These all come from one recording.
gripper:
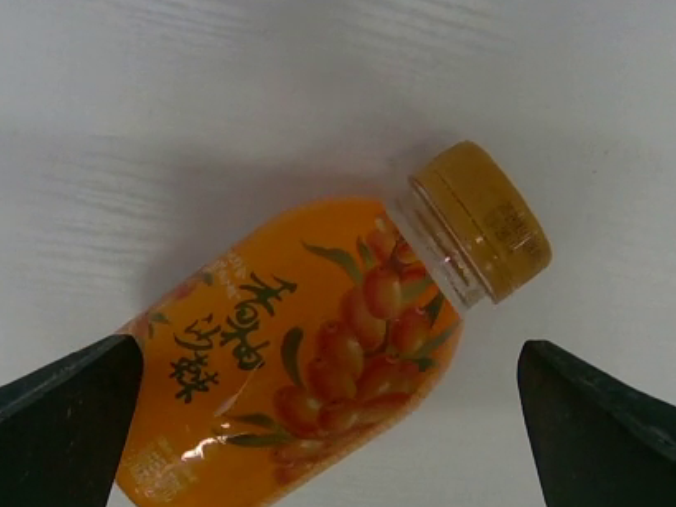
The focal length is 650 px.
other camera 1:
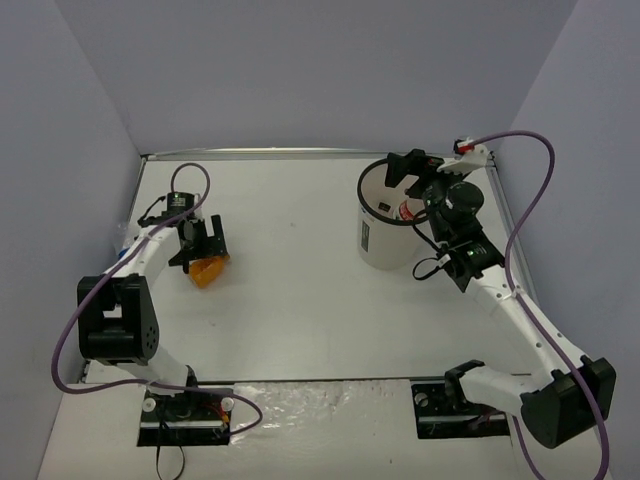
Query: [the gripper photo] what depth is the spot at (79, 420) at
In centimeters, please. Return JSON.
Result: {"answer_cm": 12.0}
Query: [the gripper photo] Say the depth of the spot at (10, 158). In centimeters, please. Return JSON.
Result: {"answer_cm": 18.1}
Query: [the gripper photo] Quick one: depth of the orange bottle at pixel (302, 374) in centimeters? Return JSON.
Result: {"answer_cm": 14.0}
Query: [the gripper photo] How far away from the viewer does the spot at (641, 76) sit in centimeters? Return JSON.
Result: {"answer_cm": 18.2}
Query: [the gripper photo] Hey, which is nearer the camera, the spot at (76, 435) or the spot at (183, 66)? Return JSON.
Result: {"answer": "spot at (76, 435)"}
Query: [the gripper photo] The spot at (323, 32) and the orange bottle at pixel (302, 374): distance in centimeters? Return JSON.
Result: {"answer_cm": 9.1}
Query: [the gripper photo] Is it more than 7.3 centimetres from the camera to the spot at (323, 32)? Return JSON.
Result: {"answer": true}
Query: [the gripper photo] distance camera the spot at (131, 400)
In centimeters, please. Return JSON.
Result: {"answer_cm": 14.4}
